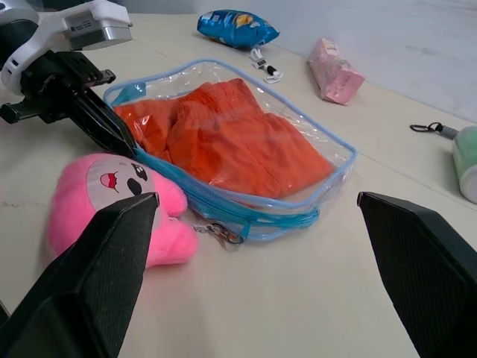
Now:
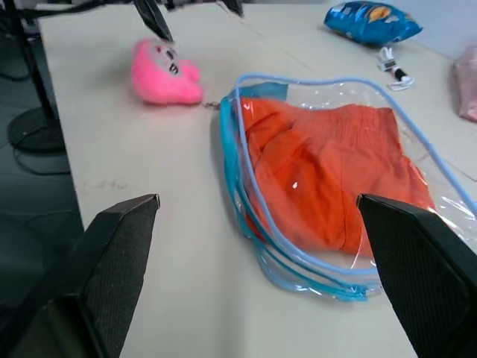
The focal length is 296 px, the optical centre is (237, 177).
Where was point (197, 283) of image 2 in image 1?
hidden
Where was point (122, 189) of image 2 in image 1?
[20, 203]
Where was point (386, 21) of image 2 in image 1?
[251, 26]
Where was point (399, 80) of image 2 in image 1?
[272, 74]
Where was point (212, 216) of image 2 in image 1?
hidden
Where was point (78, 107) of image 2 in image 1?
out of view
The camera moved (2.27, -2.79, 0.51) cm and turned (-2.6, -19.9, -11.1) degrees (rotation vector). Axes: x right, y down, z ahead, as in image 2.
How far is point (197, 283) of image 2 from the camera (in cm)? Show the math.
Same point in image 1: hidden, so can't triangulate
Depth ≈ 22.2 cm
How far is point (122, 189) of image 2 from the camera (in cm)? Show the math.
Same point in image 1: (20, 203)
Lens distortion: small
Without the rotation = (20, 203) rotated by (2.6, 19.9, 11.1) degrees = (150, 160)
Shift in y = 160 - 189 = -29 px
Pixels from centre = 160 - 177 = -17 px
Depth = (focal length · move down - pixels from centre · move ahead) / shift = (296 · (-2.79) - (-17) · 0.51) / (-29) = (-825.84 - (-8.67)) / (-29) = -817.17 / (-29) = 28.2 cm
